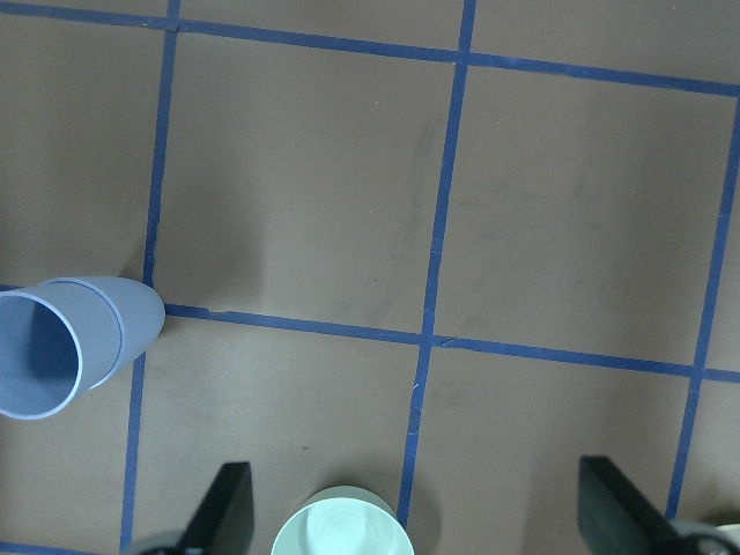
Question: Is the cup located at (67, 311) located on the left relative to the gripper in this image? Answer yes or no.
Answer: Yes

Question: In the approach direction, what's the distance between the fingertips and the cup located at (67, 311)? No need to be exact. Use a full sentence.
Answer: Along the gripper's pointing direction, the cup located at (67, 311) lies ahead of the fingertips by 6 inches.

